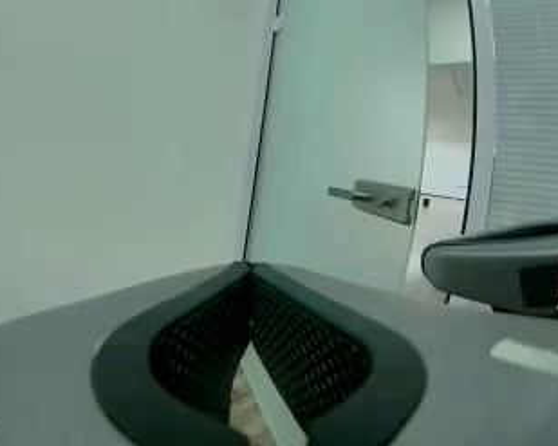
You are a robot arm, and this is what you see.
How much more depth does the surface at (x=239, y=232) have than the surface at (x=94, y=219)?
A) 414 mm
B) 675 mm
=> A
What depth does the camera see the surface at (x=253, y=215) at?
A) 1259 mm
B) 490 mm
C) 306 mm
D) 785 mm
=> A
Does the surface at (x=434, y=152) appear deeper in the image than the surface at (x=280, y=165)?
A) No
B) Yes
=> A
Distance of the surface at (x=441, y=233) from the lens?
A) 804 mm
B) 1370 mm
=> A
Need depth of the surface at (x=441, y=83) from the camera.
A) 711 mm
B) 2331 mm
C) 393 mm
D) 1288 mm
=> A
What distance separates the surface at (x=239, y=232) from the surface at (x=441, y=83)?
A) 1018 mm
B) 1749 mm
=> A
